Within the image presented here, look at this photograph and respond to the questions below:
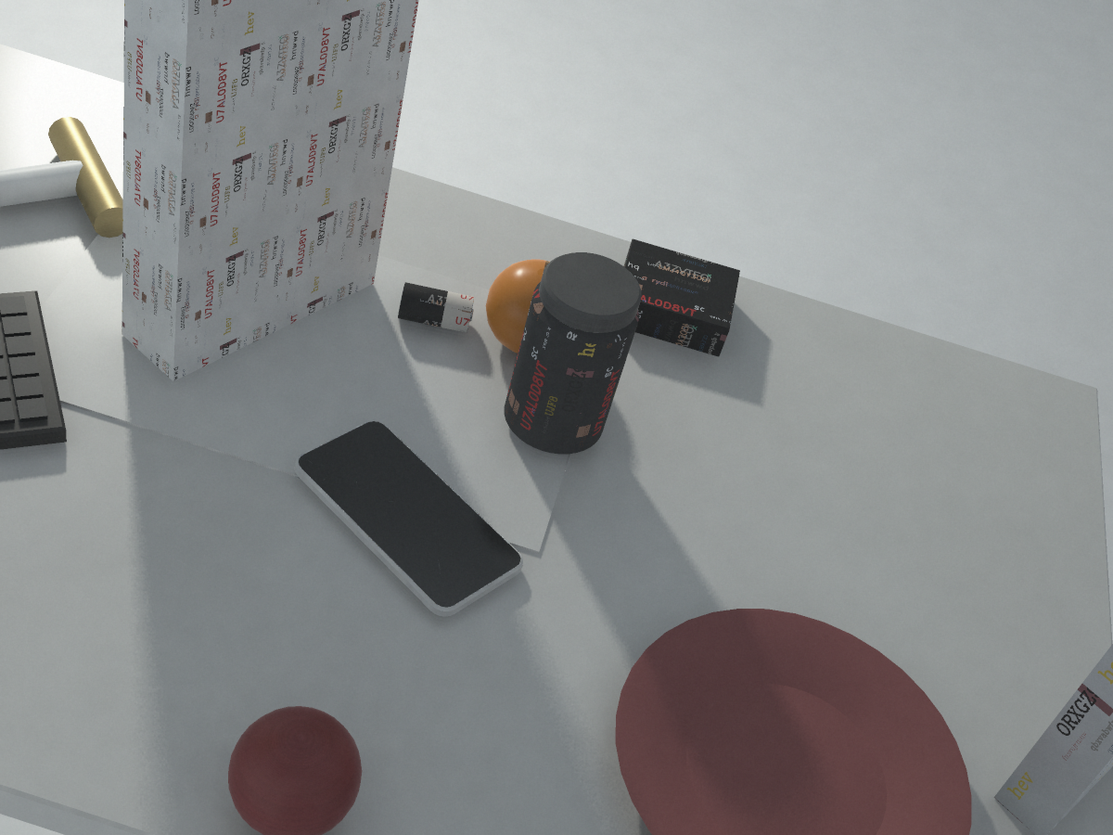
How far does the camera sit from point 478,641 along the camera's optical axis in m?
0.883

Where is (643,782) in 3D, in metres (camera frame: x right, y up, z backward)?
(0.047, -0.199, -0.820)

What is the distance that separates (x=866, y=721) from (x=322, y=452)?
37.3 cm

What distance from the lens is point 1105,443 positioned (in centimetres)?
214.5

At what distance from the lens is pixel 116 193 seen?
1061mm

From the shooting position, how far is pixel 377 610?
34.82 inches

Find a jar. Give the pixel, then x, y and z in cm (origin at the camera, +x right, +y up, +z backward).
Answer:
(572, 353), at (1.0, 4.0, -93.2)

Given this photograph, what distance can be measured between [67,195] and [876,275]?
1.508 meters

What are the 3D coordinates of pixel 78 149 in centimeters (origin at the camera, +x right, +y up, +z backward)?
(-34.5, 19.3, -108.2)

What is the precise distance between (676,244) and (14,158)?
1.303 meters

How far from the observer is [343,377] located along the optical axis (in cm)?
101.3

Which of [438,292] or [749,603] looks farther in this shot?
[438,292]

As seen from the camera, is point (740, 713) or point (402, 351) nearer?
point (740, 713)

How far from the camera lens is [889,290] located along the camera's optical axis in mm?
2298

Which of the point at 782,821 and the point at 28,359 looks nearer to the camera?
the point at 782,821

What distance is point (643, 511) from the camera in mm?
985

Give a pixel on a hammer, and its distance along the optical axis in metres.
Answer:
(69,178), 1.066 metres

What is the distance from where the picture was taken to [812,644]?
916 mm

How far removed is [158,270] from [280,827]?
367 mm
